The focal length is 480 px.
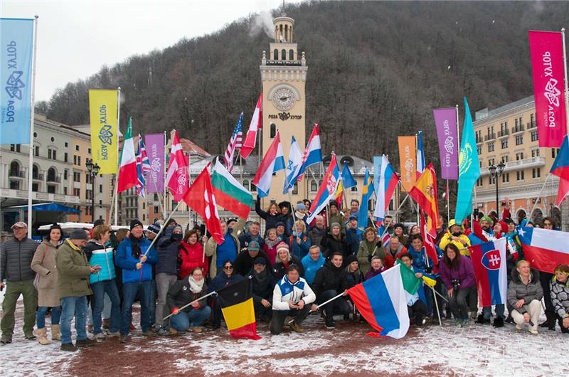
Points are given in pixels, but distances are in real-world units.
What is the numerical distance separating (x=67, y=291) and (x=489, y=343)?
692 cm

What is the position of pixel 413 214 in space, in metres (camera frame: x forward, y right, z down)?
(53.38, 14.48, 2.91)

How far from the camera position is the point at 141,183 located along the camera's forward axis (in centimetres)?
2167

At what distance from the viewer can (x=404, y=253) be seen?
9453 mm

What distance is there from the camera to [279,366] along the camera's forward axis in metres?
6.66

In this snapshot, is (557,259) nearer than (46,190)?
Yes

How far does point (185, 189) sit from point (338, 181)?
7961 mm

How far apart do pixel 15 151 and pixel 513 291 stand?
60.1m

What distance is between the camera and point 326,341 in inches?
316

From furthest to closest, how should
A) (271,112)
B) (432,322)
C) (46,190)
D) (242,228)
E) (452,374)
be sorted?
1. (46,190)
2. (271,112)
3. (242,228)
4. (432,322)
5. (452,374)

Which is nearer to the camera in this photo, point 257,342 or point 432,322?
point 257,342

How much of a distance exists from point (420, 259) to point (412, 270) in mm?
778

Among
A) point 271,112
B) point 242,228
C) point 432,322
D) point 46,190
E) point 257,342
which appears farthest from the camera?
point 46,190

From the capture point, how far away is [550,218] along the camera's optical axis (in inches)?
390

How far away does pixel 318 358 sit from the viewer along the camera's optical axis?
23.1 feet

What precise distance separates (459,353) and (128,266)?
561 centimetres

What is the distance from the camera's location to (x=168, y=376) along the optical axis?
6.28m

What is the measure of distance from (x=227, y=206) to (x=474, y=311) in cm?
555

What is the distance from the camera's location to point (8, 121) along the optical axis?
34.6 ft

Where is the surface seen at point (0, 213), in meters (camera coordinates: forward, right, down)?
(49.16, -29.35, 2.61)

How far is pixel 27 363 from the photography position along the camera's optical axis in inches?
272

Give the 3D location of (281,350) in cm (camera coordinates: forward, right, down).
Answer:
(751, -5, 255)
